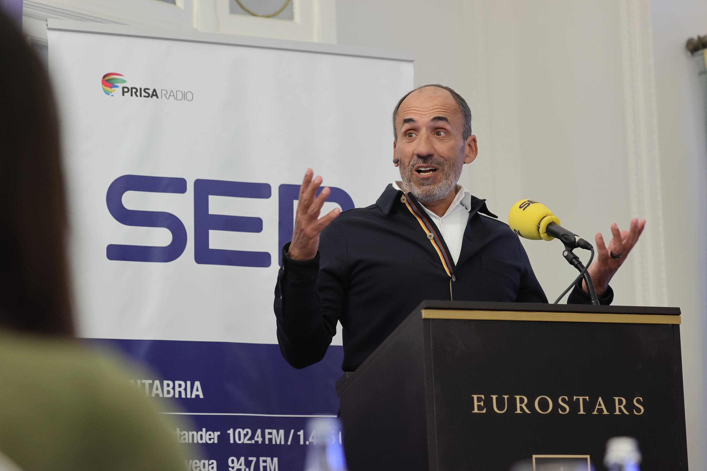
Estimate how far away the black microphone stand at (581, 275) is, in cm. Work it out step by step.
Opposite edges: (592, 246), (592, 301)
Real span across the line of sight ≈ 10.0 cm
Span in the image = 301 - 246 = 55 px
Focal length ≈ 2330 px
Distance from the camera = focal length * real span / span in the image = 2330 * 10.0 / 55 = 423.6 cm
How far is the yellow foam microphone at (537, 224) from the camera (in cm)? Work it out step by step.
Opposite edges: (508, 224), (591, 245)
Real span across the line of sight ≈ 15.5 cm
Span in the image = sqrt((591 - 508)^2 + (245 - 224)^2) = 86 px
Distance from the camera = focal length * real span / span in the image = 2330 * 15.5 / 86 = 419.9 cm
